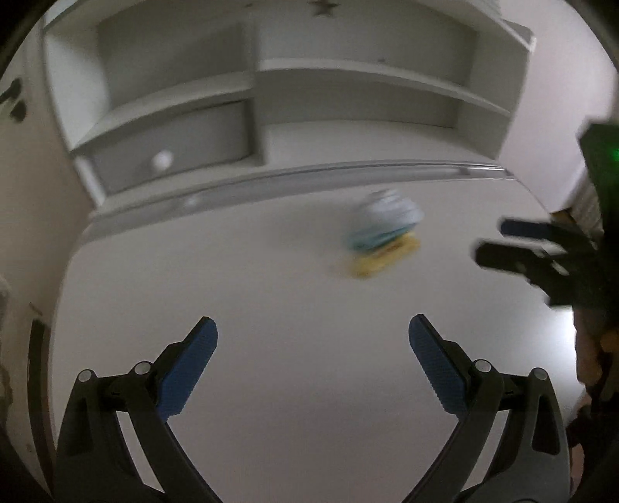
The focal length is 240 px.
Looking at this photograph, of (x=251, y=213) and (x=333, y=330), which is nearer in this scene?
(x=333, y=330)

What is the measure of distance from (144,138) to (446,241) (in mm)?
357

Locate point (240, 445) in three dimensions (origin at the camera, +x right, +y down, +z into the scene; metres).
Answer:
(-0.043, 0.122, 0.107)

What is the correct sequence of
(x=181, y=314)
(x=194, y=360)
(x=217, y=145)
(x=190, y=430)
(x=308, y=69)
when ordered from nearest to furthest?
(x=194, y=360) → (x=190, y=430) → (x=181, y=314) → (x=308, y=69) → (x=217, y=145)

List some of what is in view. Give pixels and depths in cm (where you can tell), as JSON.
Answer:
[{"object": "desk", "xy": [271, 290], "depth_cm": 17.9}, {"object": "wall", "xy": [23, 194]}, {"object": "round knob", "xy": [163, 159], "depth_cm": 23.0}, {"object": "crumpled white-and-teal wrapper", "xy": [385, 224]}, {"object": "flat yellow packet", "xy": [385, 260], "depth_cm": 20.1}]

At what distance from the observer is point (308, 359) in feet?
0.485

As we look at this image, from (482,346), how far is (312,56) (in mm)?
439

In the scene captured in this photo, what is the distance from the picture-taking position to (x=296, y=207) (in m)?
0.238

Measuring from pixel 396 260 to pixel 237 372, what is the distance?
0.158m

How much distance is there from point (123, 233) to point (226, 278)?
0.486 ft

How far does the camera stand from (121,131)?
179 mm

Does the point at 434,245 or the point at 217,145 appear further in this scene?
the point at 217,145

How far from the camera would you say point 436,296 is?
0.591 ft

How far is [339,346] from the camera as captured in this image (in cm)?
15.4

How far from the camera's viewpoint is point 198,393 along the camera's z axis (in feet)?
0.411

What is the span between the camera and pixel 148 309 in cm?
15.9

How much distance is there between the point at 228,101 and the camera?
20.4 centimetres

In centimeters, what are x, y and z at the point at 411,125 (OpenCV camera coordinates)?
(22.0, -27.1, 42.8)
